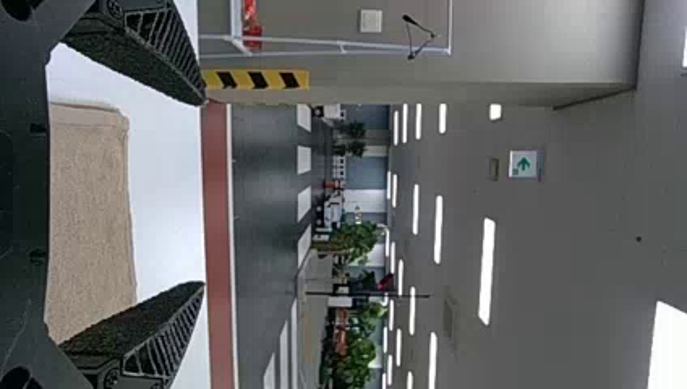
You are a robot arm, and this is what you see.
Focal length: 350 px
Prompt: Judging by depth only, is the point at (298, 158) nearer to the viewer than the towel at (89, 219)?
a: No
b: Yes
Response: a

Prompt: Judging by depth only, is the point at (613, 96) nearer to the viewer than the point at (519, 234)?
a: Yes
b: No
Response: a

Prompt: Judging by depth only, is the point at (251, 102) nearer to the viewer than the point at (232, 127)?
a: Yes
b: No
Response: a

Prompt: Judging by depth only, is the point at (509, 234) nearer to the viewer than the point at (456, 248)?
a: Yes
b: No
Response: a

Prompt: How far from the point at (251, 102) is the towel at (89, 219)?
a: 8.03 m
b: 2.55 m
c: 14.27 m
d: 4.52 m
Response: b

